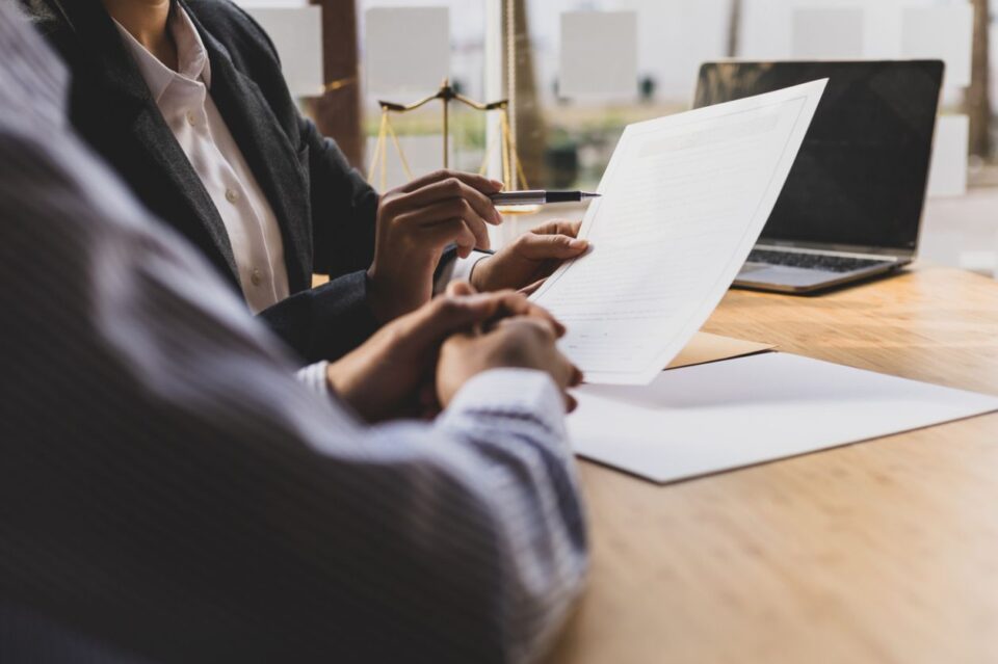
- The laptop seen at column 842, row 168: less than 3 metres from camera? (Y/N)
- Y
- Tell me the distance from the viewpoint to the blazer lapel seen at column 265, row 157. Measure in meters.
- 1.64 metres
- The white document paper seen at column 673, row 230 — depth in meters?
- 1.30 metres
